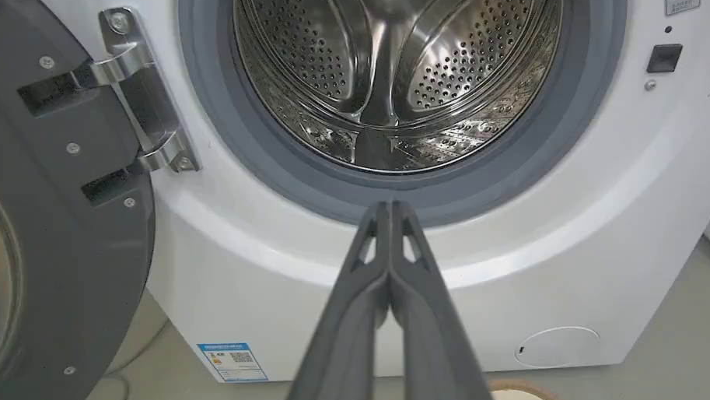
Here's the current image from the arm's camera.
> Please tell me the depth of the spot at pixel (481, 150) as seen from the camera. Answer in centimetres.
about 41.7 centimetres
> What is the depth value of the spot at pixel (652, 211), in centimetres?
about 33.5 centimetres
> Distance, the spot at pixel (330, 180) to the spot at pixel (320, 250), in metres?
about 0.080 metres
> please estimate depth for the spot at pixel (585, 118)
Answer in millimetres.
about 304 millimetres
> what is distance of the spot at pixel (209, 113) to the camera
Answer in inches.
about 13.1 inches
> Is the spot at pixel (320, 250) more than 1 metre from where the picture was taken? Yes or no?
no
